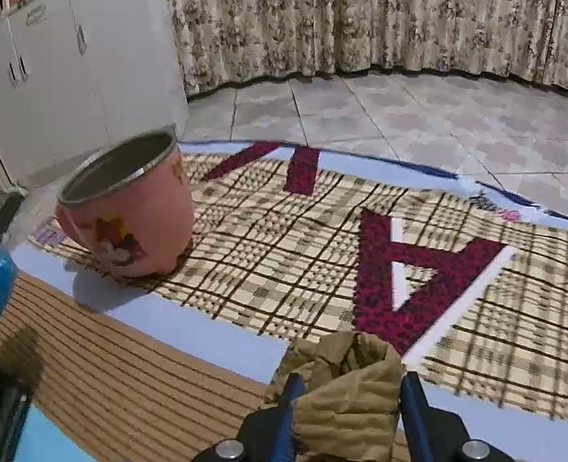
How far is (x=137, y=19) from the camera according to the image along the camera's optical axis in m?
1.237

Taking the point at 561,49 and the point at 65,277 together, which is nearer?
the point at 65,277

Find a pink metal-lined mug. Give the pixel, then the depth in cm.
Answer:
(133,219), 18.0 cm

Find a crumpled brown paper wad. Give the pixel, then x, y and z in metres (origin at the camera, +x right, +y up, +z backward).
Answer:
(343,401), at (0.016, -0.049, -0.095)

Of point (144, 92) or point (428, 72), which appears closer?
point (144, 92)

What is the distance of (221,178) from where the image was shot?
11.44 inches

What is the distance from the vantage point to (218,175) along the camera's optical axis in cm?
29.6

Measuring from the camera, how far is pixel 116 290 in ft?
0.699

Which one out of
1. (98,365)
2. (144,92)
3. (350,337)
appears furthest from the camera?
(144,92)

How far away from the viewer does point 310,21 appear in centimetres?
180.5

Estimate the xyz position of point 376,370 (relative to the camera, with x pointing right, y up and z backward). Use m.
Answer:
(0.028, -0.043, -0.103)

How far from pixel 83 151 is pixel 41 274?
1579mm

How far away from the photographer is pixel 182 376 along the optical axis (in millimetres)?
162

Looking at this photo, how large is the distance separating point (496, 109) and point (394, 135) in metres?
0.759

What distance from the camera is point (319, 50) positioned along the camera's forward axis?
193.1 cm

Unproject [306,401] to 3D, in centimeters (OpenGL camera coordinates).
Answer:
(0.5, -4.9, -9.6)

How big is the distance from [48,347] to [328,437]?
0.624ft

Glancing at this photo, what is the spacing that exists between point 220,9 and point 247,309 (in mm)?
2063

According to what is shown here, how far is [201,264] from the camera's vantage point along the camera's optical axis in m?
0.221
